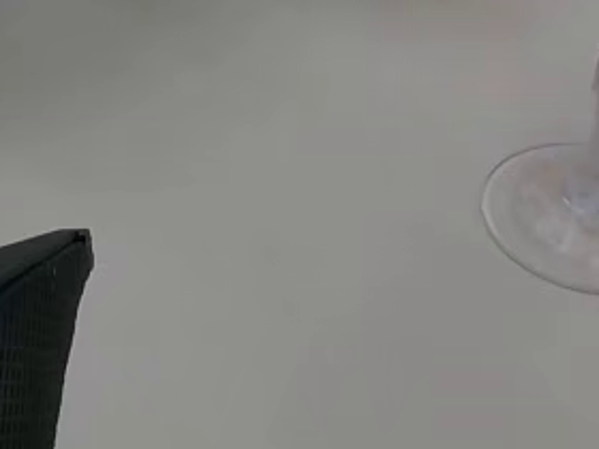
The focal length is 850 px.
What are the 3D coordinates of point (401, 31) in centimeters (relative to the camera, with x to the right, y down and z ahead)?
(4.3, -8.2, 35.1)

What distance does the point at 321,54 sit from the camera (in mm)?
340

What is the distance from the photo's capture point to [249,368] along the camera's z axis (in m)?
0.225

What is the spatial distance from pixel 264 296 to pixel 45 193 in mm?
89

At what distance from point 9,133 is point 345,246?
137 millimetres

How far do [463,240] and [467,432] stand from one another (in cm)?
6.9

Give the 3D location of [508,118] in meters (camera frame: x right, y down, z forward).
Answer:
(0.075, -0.039, 0.304)

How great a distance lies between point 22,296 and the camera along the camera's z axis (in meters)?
0.081

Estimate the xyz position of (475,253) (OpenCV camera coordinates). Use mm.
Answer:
(53, 8, 256)

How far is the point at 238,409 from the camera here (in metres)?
0.215

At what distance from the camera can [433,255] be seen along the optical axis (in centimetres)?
25.6

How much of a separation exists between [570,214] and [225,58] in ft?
0.494

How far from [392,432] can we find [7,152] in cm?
17.3

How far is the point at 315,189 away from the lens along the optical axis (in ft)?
0.915

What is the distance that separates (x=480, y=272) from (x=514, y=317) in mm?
19

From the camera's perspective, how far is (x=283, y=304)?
242 millimetres

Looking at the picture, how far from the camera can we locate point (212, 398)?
218 millimetres

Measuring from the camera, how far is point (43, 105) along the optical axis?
32.0 cm
